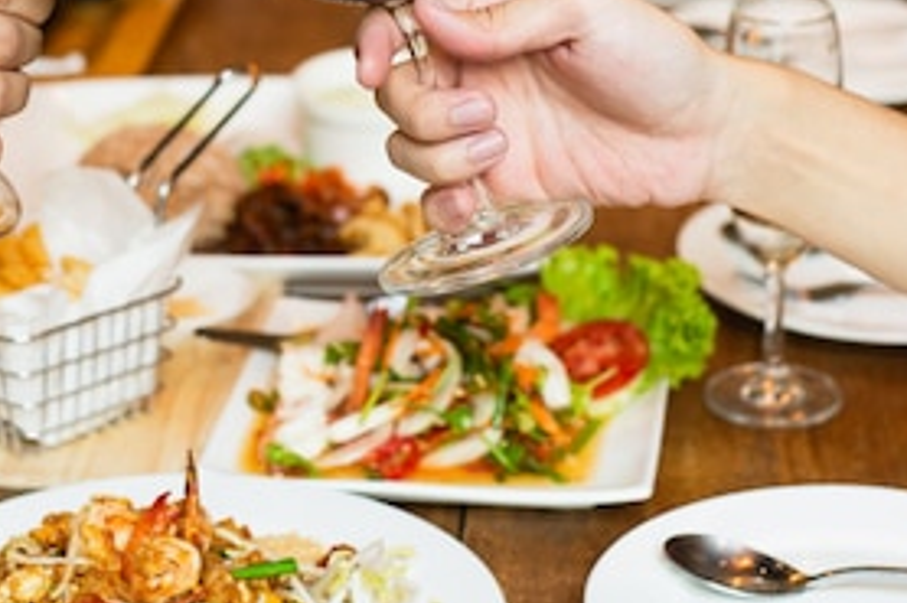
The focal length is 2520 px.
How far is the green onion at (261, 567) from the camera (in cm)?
129.8
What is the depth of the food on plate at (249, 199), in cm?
182.7
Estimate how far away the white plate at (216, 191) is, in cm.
202.0
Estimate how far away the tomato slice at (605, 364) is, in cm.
158.3
